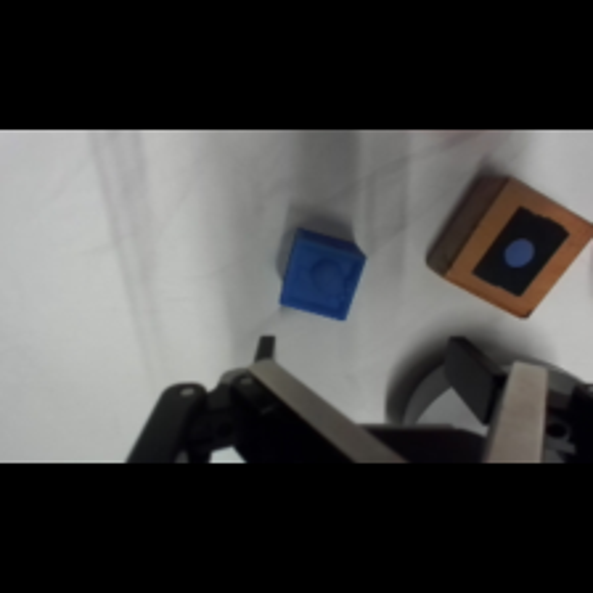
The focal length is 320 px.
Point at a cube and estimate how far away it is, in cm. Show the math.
Position in the image: (321, 273)
Edge pixels: (286, 265), (355, 284)
Span in the image = √((355 - 286)² + (284 - 265)²) = 72 px
Physical span ≈ 5.5 cm
Distance from the camera = focal length × physical span / span in the image = 320 × 5.5 / 72 = 24.4 cm
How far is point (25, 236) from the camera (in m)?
0.288
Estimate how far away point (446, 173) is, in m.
0.268
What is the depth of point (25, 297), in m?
0.307
